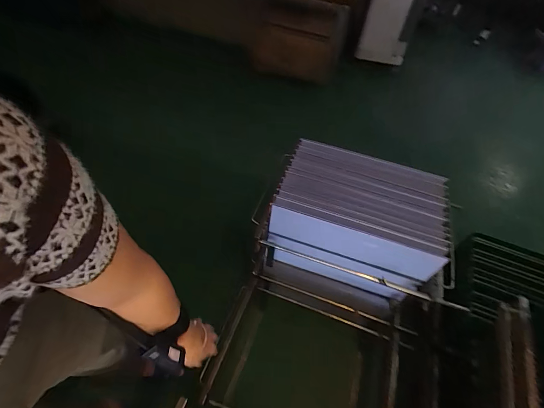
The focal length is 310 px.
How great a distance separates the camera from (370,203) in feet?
2.85

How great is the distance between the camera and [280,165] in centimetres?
134.3

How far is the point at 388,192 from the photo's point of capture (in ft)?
2.95

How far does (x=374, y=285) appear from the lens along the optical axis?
99.1 cm

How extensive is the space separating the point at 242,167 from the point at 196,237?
0.36m

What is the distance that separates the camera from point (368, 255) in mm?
874

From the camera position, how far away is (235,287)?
3.688 ft

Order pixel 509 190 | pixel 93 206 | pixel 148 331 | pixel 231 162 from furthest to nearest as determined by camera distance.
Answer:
pixel 509 190
pixel 231 162
pixel 148 331
pixel 93 206

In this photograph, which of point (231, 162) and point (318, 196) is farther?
point (231, 162)

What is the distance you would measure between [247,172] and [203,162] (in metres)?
0.21

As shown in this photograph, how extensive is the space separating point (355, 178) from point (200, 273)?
0.67 metres

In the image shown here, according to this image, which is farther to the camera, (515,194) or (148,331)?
(515,194)

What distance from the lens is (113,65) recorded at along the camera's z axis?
1.67 m

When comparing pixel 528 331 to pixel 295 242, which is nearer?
pixel 528 331

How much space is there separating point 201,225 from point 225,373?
569mm

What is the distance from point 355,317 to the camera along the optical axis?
41.85 inches

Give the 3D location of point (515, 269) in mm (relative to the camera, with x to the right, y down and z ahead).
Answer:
(775, 209, 979)

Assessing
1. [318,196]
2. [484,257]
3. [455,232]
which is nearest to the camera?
[318,196]

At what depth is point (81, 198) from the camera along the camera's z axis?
0.23 m

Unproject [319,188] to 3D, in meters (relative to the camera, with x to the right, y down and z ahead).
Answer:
(0.137, -0.046, 0.889)

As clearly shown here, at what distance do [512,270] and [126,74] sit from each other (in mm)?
1956

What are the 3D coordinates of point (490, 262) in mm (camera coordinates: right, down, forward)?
(706, 188, 993)

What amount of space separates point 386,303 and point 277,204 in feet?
1.67
